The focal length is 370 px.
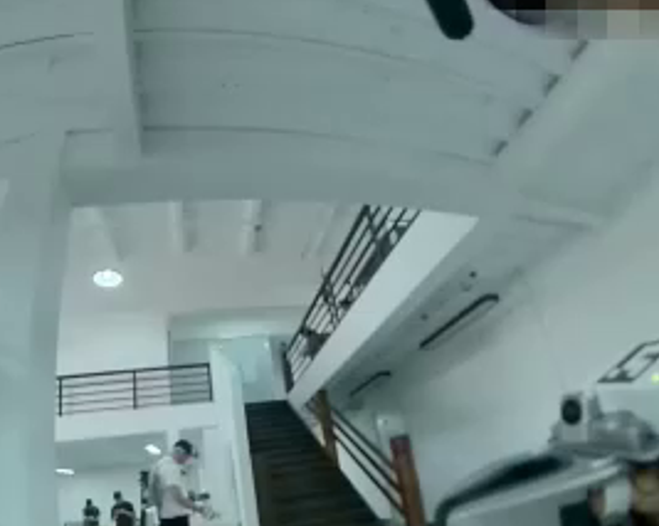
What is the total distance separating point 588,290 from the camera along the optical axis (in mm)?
2930

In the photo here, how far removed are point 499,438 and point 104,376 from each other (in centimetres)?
614.9

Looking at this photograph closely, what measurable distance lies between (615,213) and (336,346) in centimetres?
338.8

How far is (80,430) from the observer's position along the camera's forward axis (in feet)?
16.057

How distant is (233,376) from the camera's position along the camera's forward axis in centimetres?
315.8

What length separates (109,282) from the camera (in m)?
6.061

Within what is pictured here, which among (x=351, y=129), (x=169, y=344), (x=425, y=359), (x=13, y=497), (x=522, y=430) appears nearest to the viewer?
(x=13, y=497)

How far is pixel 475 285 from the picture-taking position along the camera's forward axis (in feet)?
12.501

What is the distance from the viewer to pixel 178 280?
709.8cm

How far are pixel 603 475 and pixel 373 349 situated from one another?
446.7 centimetres

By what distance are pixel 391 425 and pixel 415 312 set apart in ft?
7.014

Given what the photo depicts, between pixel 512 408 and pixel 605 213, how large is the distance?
2.057m

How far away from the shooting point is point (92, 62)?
4.533 feet

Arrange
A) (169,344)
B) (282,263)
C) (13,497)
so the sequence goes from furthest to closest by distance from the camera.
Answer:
(282,263), (169,344), (13,497)

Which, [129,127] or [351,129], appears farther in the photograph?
[351,129]

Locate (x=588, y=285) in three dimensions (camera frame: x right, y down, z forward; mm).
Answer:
(2182, 62, 2930)

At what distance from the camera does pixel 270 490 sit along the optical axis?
2.745 m

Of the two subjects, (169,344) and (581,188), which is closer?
(581,188)

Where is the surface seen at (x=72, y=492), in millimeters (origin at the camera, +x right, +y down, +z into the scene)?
(-4412, 3633, 4562)

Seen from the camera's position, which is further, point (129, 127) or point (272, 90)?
point (272, 90)

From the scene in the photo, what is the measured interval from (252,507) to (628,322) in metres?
3.380

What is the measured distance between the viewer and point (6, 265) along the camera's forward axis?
3.678ft

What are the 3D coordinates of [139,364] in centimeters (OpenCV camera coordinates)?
(-342.5, 166.9, 599.4)
